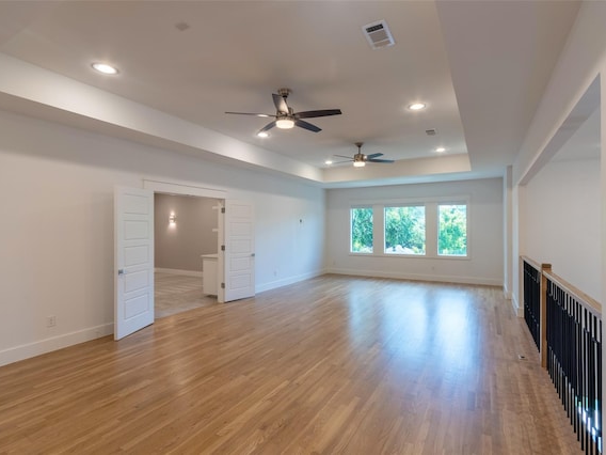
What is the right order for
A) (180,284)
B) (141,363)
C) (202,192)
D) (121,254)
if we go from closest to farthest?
(141,363), (121,254), (202,192), (180,284)

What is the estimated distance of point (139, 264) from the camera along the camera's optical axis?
4.76 metres

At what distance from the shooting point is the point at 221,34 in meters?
2.72

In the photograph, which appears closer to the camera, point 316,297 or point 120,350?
point 120,350

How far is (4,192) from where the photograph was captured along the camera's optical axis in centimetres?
366

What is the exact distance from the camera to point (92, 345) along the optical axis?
4148 millimetres

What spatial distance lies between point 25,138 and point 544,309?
242 inches

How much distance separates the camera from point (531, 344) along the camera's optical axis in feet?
12.7

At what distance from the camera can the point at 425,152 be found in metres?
6.84

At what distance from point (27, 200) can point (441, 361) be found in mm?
5059

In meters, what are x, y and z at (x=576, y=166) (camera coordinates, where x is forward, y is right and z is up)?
(5.69, 5.04, 1.13)

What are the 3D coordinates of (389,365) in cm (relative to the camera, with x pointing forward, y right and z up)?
(340, 94, -148)

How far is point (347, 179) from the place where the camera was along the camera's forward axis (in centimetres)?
850

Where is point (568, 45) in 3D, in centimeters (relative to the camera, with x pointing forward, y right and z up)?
(204, 175, 120)

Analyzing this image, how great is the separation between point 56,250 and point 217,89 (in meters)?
2.81

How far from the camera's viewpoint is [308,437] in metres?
2.25

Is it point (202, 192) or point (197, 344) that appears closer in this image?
point (197, 344)

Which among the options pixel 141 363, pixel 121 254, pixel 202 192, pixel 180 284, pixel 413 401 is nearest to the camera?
pixel 413 401

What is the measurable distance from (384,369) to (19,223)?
4376mm

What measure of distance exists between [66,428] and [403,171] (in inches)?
288

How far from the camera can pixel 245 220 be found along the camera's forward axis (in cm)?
678

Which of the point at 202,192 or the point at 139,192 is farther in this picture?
the point at 202,192

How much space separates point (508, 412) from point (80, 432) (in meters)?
3.23
